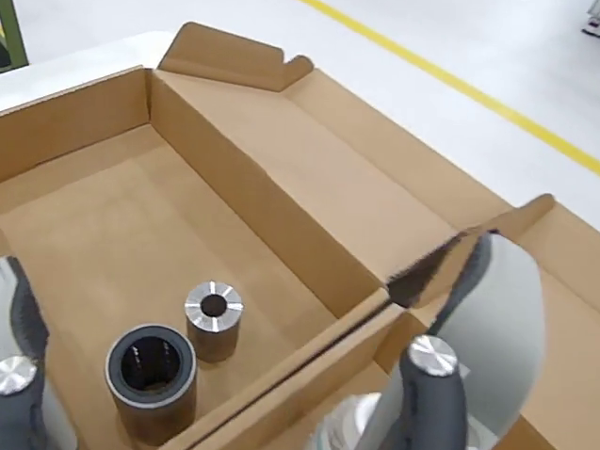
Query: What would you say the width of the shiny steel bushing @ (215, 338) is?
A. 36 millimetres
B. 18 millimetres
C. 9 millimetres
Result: A
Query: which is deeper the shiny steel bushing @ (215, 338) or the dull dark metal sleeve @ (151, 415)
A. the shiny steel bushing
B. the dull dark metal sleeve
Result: A
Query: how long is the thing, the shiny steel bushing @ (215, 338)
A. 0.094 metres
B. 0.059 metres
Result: B
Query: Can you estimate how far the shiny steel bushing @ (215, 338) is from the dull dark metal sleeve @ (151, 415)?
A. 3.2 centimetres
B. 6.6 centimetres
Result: B
